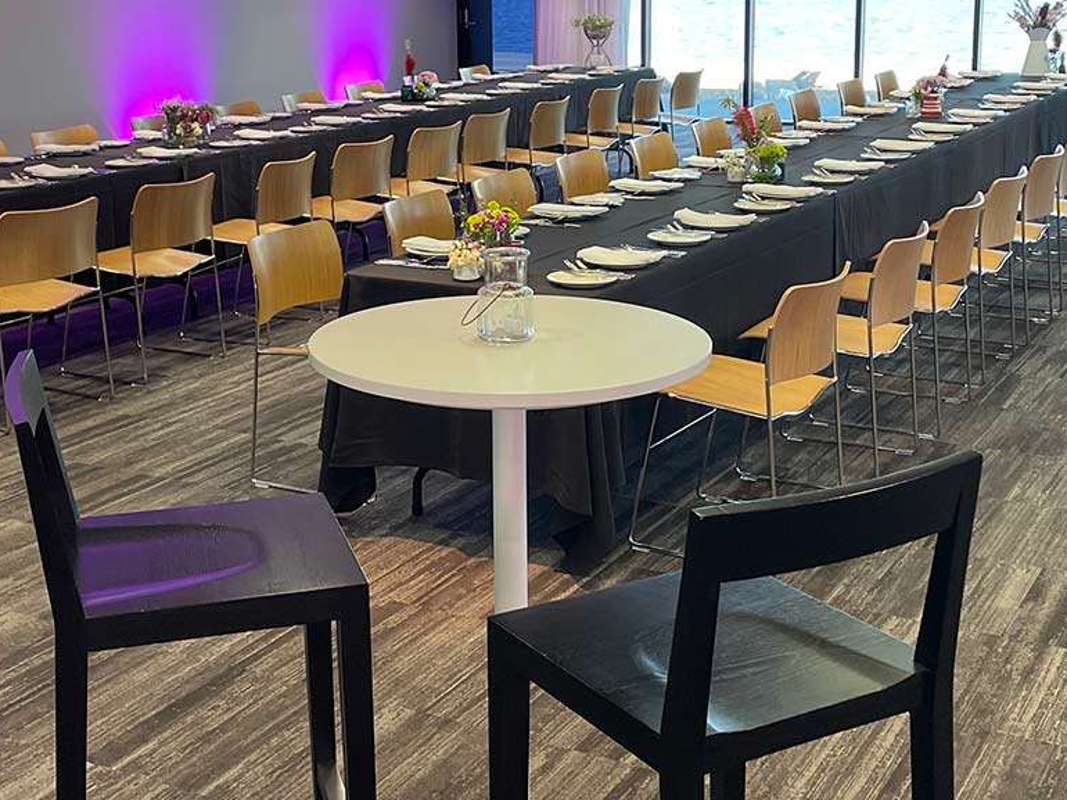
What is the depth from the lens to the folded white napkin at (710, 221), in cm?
582.8
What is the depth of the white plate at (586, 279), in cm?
482.4
